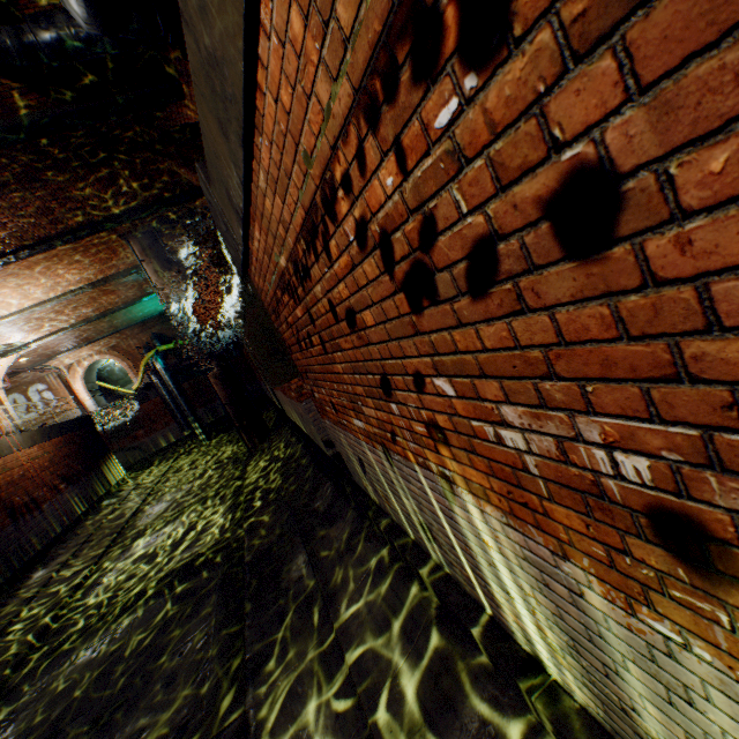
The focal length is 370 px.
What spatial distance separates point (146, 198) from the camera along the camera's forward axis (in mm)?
11977

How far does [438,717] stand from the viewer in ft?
8.76

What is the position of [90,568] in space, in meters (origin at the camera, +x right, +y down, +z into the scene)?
(-8.50, 6.07, 11.26)

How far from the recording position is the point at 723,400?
26.0 inches

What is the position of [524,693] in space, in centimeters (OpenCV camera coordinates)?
(92, 193, 220)

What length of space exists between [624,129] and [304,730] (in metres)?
4.77

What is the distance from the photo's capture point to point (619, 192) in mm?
644

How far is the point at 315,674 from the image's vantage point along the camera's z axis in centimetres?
385

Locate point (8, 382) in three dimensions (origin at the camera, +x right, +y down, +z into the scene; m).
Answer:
(-19.93, 0.73, 20.41)

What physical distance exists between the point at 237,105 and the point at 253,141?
25cm

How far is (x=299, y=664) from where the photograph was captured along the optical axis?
4.12 meters

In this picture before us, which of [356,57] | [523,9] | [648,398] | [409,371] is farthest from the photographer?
[409,371]

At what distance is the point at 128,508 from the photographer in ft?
54.9

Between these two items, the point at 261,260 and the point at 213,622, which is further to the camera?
the point at 213,622

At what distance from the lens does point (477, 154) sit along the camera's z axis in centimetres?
86

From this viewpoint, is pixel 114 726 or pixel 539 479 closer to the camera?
pixel 539 479

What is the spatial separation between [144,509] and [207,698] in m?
13.6

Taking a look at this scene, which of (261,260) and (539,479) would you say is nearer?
(539,479)

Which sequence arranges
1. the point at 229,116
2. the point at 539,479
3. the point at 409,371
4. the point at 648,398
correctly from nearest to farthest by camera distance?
the point at 648,398, the point at 539,479, the point at 409,371, the point at 229,116

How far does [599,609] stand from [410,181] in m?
1.66

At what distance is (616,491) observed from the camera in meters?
1.00

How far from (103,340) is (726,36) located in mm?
33484

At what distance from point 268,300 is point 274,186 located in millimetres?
2545
